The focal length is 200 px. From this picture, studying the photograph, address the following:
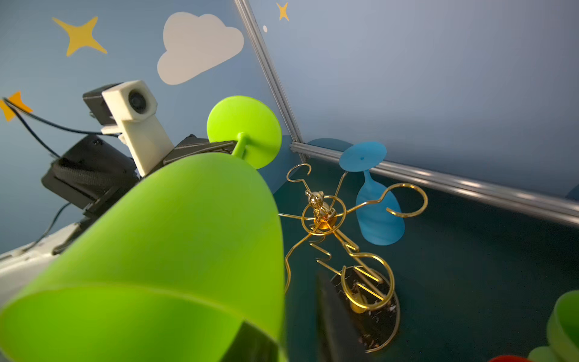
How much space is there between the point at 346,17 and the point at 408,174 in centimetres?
41.5

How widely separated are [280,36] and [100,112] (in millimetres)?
614

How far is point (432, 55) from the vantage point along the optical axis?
0.416m

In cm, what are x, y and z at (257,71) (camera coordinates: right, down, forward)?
(-13.4, -34.7, 80.0)

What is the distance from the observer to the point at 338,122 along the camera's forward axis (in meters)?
0.725

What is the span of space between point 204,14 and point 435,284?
928 millimetres

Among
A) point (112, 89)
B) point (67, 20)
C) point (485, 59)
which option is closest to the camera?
point (112, 89)

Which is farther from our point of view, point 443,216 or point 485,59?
point 443,216

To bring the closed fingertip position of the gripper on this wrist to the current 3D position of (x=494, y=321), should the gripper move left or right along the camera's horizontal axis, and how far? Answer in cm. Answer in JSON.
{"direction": "right", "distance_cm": 35.1}

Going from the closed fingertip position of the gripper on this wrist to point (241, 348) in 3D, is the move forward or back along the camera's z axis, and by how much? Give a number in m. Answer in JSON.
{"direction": "back", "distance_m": 0.032}

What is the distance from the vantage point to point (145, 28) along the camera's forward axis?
0.574 metres

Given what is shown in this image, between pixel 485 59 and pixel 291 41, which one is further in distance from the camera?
pixel 291 41

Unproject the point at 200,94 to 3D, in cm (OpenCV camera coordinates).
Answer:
(-31.0, -22.7, 69.5)

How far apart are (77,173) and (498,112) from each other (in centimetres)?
67.9

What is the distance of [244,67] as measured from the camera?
766 mm

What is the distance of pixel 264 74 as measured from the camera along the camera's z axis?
2.687ft

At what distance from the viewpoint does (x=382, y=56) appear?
0.484 m

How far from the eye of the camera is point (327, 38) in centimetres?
55.5

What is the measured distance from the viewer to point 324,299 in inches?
3.22

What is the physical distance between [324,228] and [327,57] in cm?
48.8

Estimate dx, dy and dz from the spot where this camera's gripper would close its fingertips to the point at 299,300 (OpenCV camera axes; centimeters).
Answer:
(2.1, 26.6, 41.8)

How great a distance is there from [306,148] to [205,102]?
1.432 feet

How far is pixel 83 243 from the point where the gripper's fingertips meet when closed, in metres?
0.075

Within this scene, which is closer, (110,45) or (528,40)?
(528,40)

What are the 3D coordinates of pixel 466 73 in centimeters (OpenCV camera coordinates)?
(34.2, -16.8, 39.7)

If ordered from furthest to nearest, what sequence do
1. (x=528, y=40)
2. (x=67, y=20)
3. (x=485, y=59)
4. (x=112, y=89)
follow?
(x=67, y=20) > (x=485, y=59) > (x=528, y=40) > (x=112, y=89)

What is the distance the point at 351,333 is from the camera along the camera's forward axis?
0.217 feet
